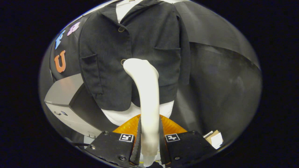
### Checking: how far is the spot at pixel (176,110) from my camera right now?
About 884 millimeters

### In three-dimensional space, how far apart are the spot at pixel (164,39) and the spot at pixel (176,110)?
About 923 millimeters

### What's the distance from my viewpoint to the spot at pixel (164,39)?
About 184 millimeters

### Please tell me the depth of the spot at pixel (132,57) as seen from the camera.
About 193 millimeters

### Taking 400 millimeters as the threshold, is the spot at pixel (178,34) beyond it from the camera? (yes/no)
No

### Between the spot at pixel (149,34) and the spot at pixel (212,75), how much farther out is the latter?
About 193 millimeters

